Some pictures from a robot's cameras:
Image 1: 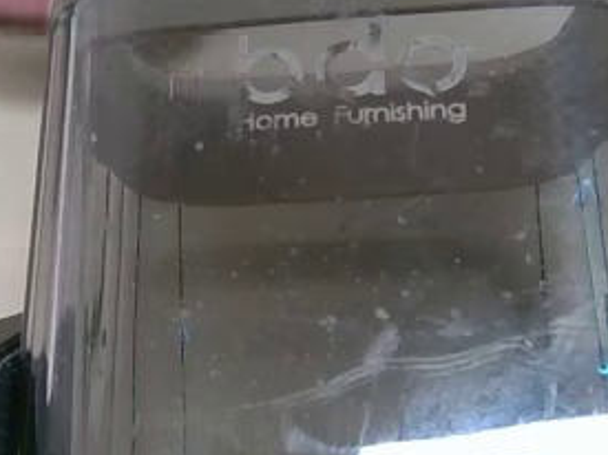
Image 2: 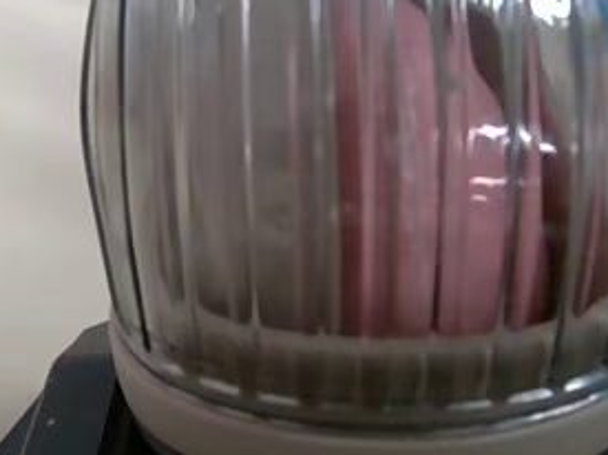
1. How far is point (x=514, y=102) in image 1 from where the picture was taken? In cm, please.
8.6 cm
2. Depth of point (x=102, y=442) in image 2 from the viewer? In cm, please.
6.6 cm
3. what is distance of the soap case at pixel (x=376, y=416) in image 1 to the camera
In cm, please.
7.7 cm
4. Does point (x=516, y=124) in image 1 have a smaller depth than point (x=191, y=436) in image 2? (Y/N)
N
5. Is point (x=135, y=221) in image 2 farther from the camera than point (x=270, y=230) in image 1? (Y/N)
N
